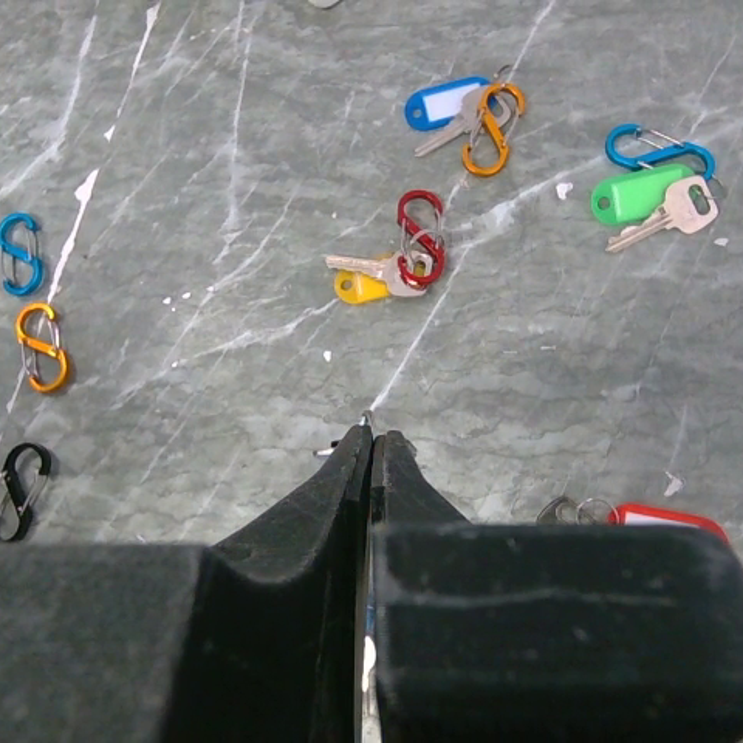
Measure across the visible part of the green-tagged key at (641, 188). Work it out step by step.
Physical size ≈ 2.1 cm
Opposite edges: (637, 172), (648, 216)
Apparent size = √((648 − 637)² + (216 − 172)²) = 45 px
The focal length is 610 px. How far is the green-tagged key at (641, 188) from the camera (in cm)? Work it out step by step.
Depth = focal length × physical size / apparent size = 610 × 2.1 / 45 = 28.5 cm
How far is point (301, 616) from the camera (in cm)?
4.8
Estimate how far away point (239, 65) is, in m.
0.35
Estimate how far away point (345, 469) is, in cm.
11.4
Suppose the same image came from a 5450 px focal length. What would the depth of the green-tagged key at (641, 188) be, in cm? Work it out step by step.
Depth = focal length × physical size / apparent size = 5450 × 2.1 / 45 = 254.3 cm
